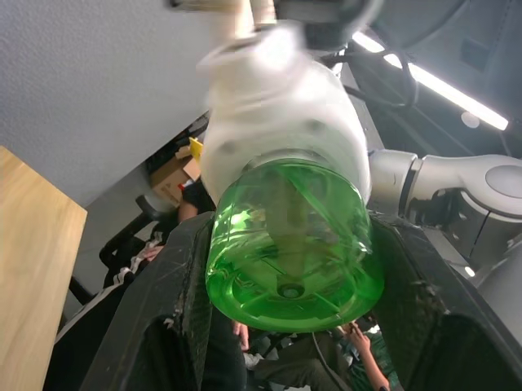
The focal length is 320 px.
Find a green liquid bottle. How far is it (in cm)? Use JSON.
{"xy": [292, 268], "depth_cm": 7.3}
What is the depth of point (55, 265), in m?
0.33
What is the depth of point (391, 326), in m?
0.07
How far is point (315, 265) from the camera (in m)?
0.07
